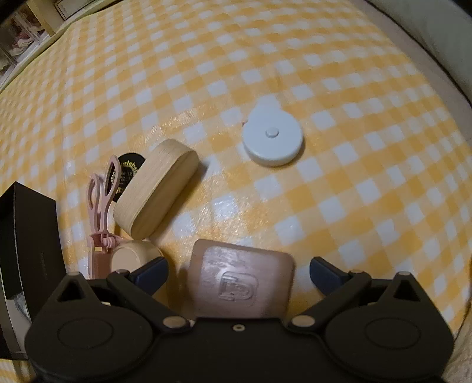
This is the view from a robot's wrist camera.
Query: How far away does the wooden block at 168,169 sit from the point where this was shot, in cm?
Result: Approximately 15.5 cm
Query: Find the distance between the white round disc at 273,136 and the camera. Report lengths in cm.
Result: Approximately 17.5 cm
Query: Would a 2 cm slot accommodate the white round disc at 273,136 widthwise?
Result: No
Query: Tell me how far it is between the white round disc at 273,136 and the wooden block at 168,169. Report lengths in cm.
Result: Approximately 8.8 cm
